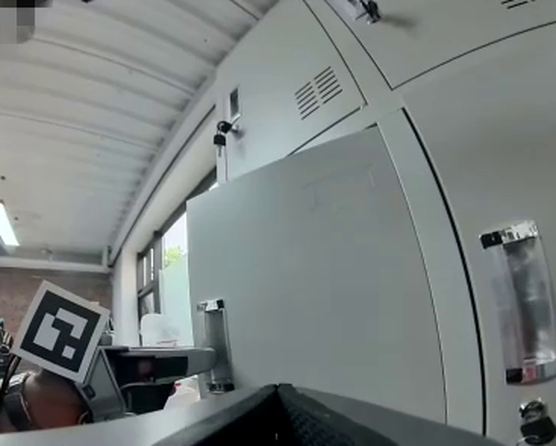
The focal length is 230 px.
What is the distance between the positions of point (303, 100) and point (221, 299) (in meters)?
0.29

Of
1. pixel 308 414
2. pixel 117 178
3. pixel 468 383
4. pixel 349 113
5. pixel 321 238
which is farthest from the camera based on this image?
pixel 117 178

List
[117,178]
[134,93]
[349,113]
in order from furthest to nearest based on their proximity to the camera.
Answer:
1. [117,178]
2. [134,93]
3. [349,113]

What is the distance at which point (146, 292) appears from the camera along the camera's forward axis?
2.85 meters

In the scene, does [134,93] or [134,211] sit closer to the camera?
[134,93]

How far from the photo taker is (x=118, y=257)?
323.6 centimetres

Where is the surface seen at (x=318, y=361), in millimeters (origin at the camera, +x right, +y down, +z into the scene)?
(35, 116, 168)

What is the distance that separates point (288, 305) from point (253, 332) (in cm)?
5.0

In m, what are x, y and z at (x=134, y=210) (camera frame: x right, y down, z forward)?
(-1.707, -0.207, 2.507)

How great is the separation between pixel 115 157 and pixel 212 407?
2.57 metres

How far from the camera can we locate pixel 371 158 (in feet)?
0.71

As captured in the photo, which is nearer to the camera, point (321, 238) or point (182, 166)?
point (321, 238)

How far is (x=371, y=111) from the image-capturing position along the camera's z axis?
234mm

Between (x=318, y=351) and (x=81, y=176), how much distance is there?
2879 millimetres

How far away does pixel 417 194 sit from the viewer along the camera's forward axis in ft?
0.60

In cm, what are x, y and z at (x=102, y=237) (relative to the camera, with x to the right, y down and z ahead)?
(-279.8, 11.9, 315.0)

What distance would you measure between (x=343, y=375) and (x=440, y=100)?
26.2 centimetres

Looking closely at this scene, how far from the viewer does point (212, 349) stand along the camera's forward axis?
0.22 meters

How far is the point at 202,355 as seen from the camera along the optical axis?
20.6 cm

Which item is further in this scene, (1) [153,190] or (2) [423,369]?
(1) [153,190]

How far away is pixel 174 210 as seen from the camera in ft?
8.22

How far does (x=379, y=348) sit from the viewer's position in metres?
0.15

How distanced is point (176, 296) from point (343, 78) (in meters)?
2.41
